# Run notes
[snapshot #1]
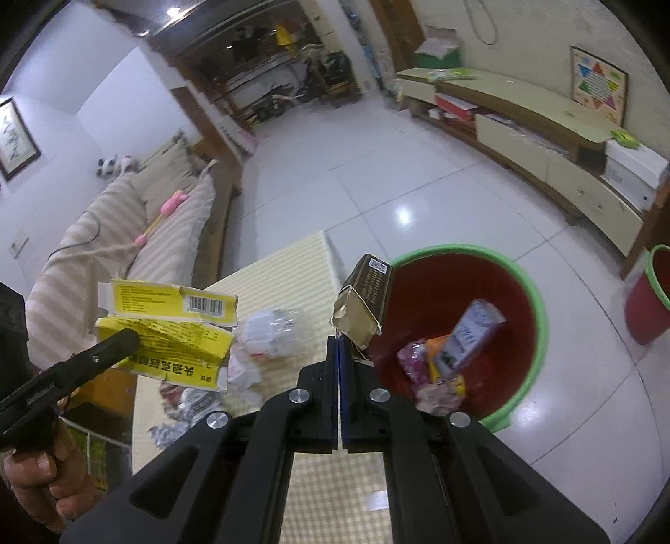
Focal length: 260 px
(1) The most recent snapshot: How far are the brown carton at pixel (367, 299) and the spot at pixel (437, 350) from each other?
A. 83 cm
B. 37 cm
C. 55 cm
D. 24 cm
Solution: B. 37 cm
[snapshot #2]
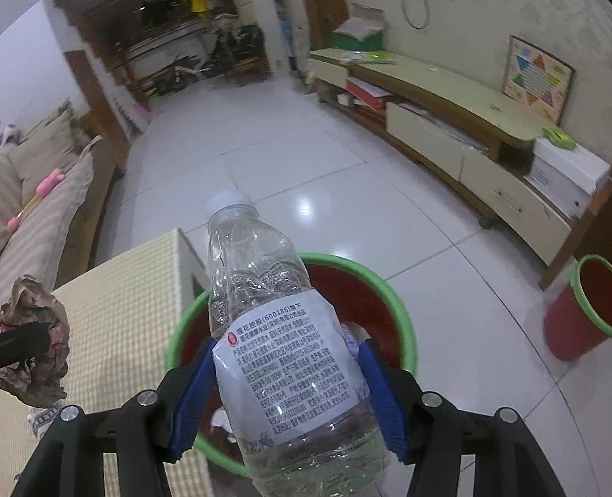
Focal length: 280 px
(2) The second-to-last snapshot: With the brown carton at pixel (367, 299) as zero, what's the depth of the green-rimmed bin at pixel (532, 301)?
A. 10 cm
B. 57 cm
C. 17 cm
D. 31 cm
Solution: A. 10 cm
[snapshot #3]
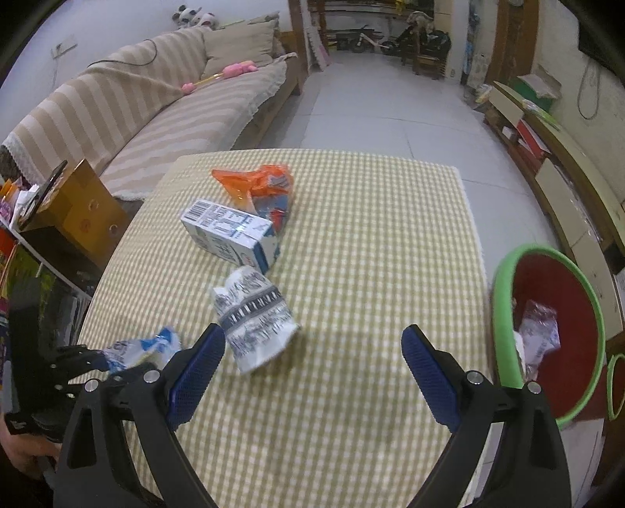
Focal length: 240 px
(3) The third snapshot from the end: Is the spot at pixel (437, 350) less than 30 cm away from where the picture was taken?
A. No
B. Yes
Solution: A. No
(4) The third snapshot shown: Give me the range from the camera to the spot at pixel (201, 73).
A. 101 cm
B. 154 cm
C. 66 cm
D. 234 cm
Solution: A. 101 cm
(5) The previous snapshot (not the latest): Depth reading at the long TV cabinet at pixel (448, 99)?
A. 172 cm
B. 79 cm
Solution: B. 79 cm
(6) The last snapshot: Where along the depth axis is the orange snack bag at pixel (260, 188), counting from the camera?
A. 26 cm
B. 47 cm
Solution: A. 26 cm
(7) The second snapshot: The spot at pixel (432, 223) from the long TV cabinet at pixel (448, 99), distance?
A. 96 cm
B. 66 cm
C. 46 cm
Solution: C. 46 cm
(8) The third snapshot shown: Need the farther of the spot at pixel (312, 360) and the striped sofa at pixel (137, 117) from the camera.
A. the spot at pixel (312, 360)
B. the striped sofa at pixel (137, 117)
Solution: B. the striped sofa at pixel (137, 117)
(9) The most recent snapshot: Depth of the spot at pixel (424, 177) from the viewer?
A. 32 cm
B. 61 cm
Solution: A. 32 cm
